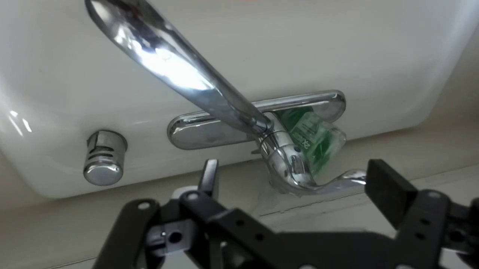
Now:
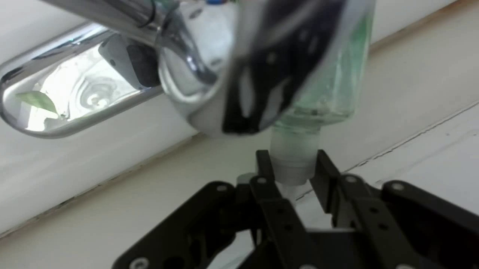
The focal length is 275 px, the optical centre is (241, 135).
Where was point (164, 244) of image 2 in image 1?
on the gripper
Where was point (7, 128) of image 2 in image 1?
[165, 139]
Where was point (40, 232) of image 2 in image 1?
[147, 190]
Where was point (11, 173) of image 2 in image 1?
[152, 159]
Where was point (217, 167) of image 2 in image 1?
[250, 183]
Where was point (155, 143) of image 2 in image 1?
[222, 161]
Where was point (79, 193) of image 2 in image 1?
[173, 175]
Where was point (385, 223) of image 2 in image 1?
on the gripper
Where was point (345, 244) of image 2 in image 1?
on the gripper
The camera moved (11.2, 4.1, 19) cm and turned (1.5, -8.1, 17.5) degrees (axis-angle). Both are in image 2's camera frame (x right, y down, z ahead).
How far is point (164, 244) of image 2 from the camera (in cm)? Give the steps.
In image 1: it moves with the camera, so can't triangulate
Estimated depth ≈ 8.7 cm
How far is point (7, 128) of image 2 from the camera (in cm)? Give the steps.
In image 1: (165, 139)
Lens distortion: small
Corrected for the turn = (165, 139) rotated by (-1.5, 8.1, -17.5) degrees = (210, 162)
Disparity in x = 210 - 7 = 203 px
Pixels from centre = 210 - 241 = -31 px
Depth = (focal length × move right - pixels from centre × move ahead) / disparity = (275 × 11.2 - (-31) × 19) / 203 = (3080 - (-589)) / 203 = 3669 / 203 = 18.1 cm
